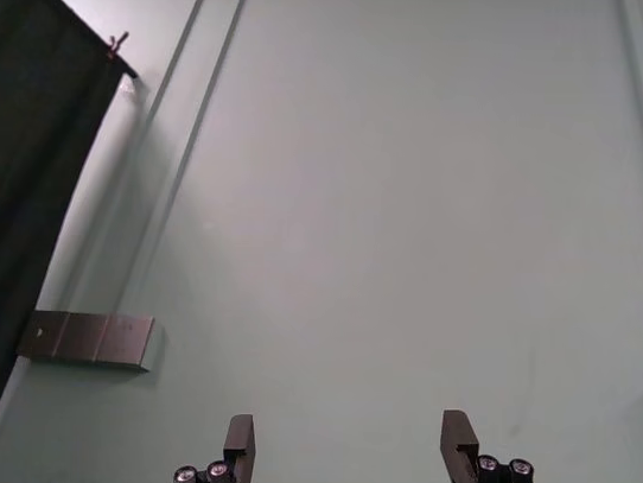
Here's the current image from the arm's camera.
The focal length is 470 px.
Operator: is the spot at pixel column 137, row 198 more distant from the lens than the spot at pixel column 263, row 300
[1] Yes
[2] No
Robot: [1]
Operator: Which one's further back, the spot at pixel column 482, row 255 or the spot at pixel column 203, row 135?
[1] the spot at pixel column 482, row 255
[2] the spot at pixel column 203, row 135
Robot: [2]
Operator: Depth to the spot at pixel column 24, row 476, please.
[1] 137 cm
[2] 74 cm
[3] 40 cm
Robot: [2]
